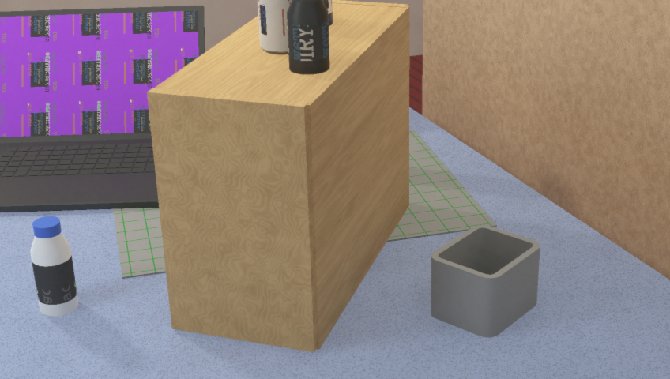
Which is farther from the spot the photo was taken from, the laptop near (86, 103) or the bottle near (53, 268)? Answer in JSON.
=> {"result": "laptop"}
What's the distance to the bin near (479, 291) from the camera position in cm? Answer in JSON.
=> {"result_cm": 114.4}
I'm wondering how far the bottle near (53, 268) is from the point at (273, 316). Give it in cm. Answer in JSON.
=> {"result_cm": 26.2}
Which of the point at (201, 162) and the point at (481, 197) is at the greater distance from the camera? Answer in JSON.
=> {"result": "point at (481, 197)"}
